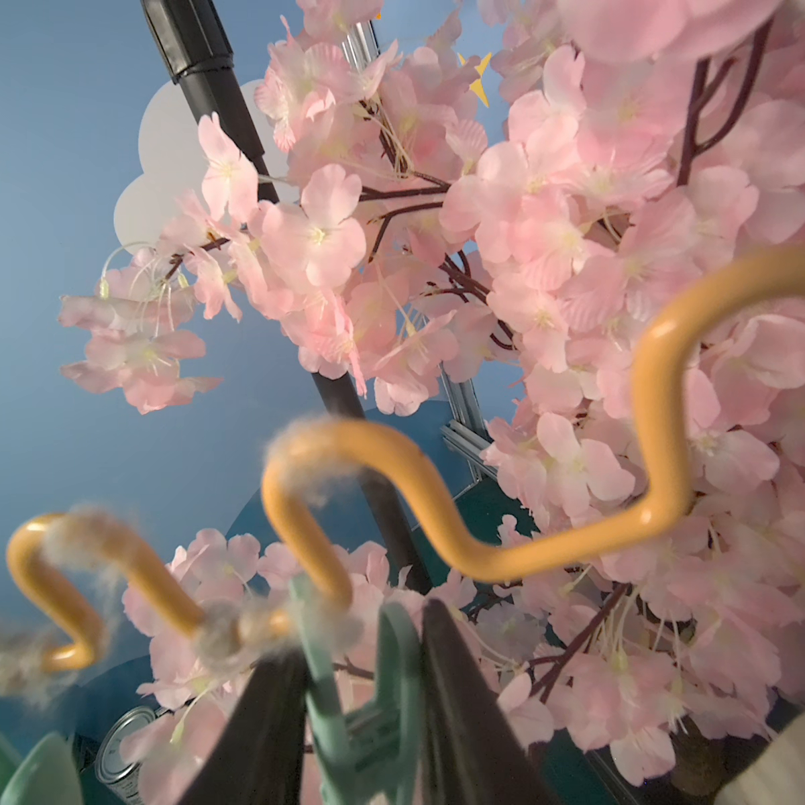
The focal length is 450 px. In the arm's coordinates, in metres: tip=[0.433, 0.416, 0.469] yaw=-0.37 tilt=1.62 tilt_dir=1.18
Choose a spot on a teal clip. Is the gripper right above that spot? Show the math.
Teal clip: pixel (374, 750)
Spot straight below the gripper: (358, 635)
Offset right in the image ~ 0.001 m
Offset up in the image ~ -0.018 m
Image right, in the arm's axes = (cos(yaw), sin(yaw)) = (cos(-0.37), sin(-0.37)) = (0.932, -0.362)
Image up, in the arm's axes = (-sin(yaw), cos(yaw)) = (0.362, 0.932)
Move = offset right * image right + offset up * image up = 0.001 * (0.932, -0.362) + (-0.018) * (0.362, 0.932) = (-0.006, -0.017) m
New position = tip + move = (0.433, 0.416) + (-0.006, -0.017) = (0.427, 0.399) m
Distance to move = sqrt((-0.006)**2 + (-0.017)**2) = 0.018 m
Lined up (within 0.02 m)? 0.018 < 0.02, so yes
